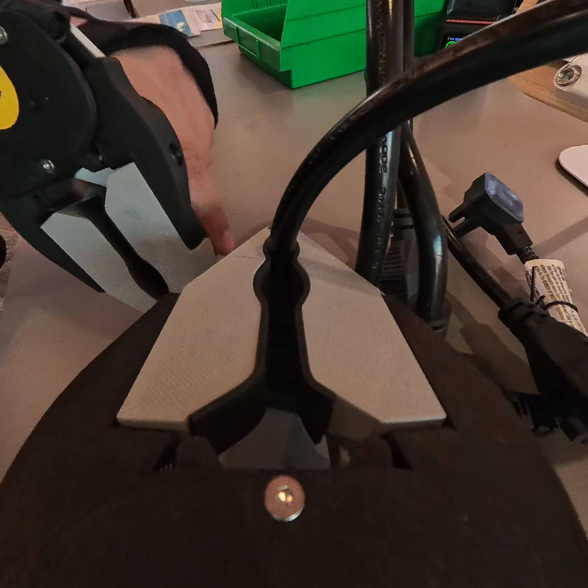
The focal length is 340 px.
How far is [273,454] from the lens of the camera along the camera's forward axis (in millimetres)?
169

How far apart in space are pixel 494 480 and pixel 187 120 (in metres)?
0.172

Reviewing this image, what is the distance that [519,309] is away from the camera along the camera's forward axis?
167 millimetres

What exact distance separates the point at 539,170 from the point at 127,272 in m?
0.331

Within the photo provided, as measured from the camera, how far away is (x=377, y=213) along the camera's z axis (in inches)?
3.84

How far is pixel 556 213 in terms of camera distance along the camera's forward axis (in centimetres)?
25.9

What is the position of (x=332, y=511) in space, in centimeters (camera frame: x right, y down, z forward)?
(0.5, 3.0, 5.2)

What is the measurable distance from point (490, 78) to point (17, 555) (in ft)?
0.335

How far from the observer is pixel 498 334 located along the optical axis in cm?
20.1

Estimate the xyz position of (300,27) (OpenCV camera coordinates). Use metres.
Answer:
(0.006, -0.302, 0.358)

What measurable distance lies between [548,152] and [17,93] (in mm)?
386

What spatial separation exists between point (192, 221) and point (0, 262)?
1.169ft

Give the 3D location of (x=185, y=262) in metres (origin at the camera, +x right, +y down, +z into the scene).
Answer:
(-0.047, -0.015, 0.145)

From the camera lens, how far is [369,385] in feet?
0.240

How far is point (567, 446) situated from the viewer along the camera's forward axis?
167 mm

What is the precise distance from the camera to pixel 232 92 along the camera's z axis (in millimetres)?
423

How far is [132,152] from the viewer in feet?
0.396
